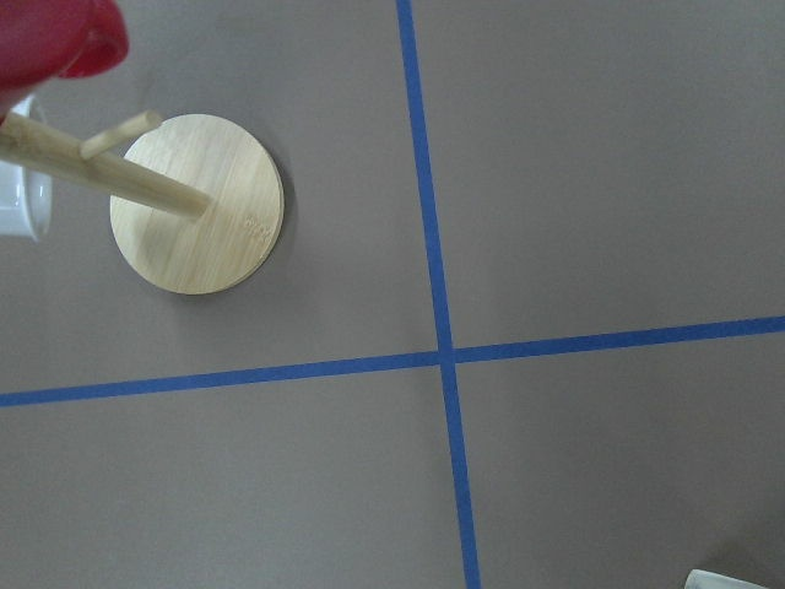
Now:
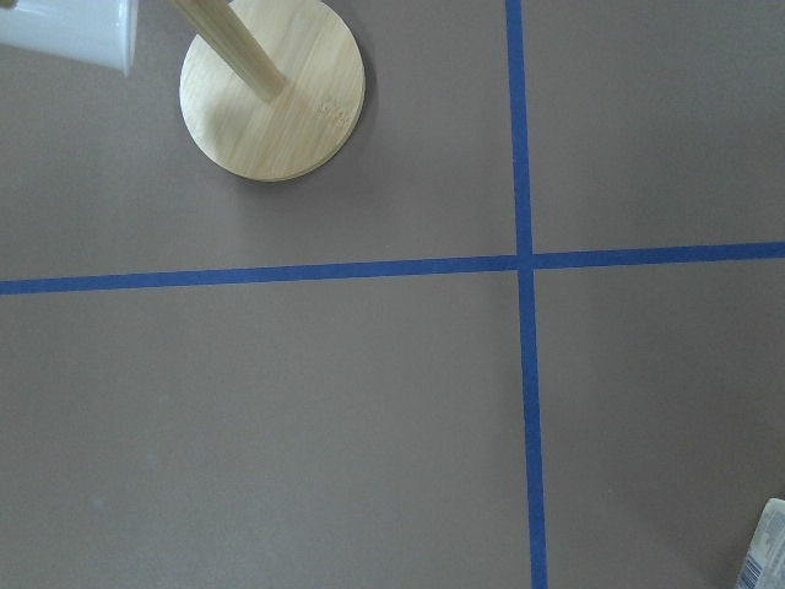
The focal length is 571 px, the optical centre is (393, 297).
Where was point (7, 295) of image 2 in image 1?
out of view
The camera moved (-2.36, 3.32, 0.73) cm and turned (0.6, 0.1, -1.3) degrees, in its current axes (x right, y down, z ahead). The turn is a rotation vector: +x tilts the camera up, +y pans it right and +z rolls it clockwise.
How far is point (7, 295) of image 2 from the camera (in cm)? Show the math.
In image 1: out of view, so can't triangulate
Depth by eye ≈ 41.6 cm
